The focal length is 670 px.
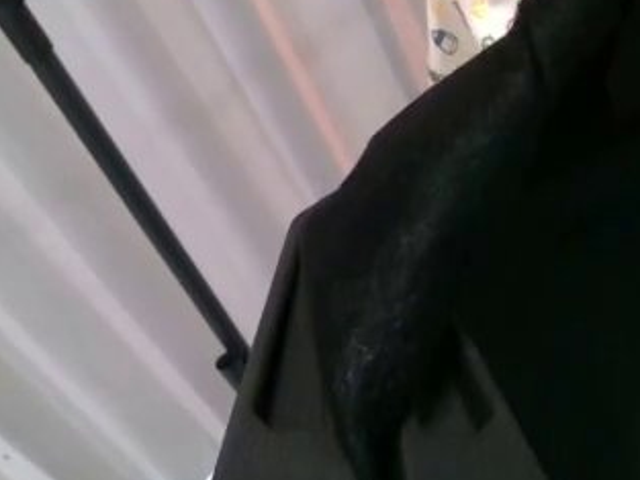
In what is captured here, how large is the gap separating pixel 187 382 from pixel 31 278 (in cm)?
38.5

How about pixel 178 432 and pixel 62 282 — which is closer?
pixel 62 282

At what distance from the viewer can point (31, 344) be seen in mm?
1189

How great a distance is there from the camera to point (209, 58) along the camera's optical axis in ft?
3.512

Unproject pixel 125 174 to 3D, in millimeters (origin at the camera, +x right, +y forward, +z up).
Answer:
(-156, 524, 52)

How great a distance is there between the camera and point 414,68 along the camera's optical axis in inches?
47.12

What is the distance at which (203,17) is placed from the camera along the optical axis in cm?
103.9

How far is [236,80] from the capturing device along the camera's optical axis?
110.1 cm

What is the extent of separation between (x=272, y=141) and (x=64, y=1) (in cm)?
40.6

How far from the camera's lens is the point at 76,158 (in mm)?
1066

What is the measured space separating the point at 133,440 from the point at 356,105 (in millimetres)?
817

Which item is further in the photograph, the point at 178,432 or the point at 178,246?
the point at 178,432

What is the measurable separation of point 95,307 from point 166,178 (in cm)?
28.2

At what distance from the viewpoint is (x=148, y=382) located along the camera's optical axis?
4.296 ft

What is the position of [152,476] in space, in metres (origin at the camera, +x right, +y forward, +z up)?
(-0.366, 1.417, -0.517)

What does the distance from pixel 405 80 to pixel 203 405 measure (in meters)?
0.771

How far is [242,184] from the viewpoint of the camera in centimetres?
118.9

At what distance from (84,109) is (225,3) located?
61.9 centimetres

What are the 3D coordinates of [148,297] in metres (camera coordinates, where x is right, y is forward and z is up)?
(-0.323, 1.225, -0.108)

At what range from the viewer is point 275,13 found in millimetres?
1076

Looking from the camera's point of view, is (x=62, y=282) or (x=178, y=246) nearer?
(x=178, y=246)

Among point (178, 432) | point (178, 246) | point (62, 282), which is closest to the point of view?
point (178, 246)

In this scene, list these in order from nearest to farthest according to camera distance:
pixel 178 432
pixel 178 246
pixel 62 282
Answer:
pixel 178 246 → pixel 62 282 → pixel 178 432
